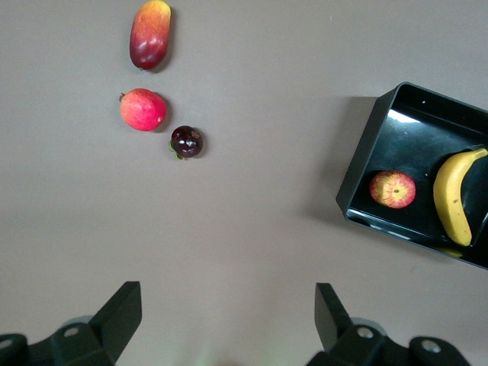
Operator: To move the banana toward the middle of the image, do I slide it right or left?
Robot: left
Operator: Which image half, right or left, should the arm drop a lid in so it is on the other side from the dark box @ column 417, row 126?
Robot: left
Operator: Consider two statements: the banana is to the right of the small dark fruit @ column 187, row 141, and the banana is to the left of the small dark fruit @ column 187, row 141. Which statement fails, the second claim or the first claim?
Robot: the second claim
